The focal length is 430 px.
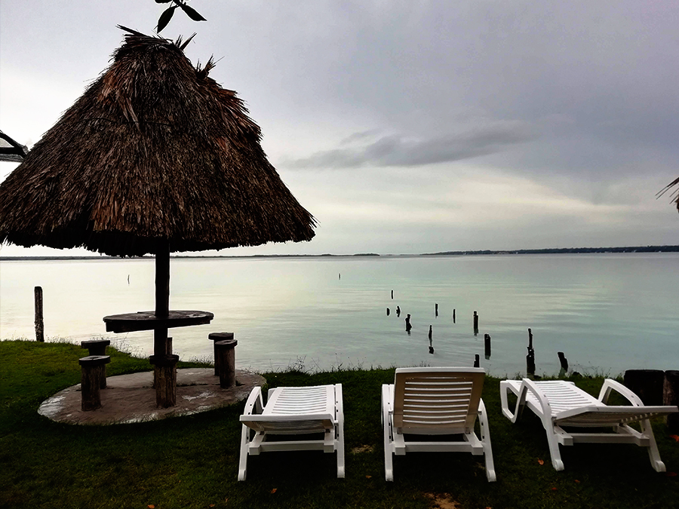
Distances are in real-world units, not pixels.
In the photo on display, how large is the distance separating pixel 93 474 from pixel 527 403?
4.42m

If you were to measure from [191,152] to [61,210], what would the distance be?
66.2 inches

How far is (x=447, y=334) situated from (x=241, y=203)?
18.7 m

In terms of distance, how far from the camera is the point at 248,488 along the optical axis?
11.8 ft

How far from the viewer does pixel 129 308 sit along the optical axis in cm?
3316

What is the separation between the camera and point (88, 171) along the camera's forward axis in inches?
204

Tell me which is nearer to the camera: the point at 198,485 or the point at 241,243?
the point at 198,485

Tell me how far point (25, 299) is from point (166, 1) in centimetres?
4422

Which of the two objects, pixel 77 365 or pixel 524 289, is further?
pixel 524 289

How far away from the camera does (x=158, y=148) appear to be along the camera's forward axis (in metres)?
5.54

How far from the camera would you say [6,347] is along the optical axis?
1036cm

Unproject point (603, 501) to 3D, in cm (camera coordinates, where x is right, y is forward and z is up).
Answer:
(206, 332, -192)

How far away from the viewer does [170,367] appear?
5.36 m

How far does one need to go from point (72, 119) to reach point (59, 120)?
459 millimetres

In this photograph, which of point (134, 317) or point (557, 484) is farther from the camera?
point (134, 317)

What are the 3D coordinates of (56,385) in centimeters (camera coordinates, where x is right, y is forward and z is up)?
(-458, 688, -212)

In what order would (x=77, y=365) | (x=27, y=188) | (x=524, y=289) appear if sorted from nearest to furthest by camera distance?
(x=27, y=188) < (x=77, y=365) < (x=524, y=289)

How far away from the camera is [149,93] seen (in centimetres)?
583

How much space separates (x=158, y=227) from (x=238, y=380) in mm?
3030

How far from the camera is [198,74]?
6.56 meters

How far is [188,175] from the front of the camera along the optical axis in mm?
5500

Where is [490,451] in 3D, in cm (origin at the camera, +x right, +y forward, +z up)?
(130, 369, -171)

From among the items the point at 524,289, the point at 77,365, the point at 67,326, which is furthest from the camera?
the point at 524,289
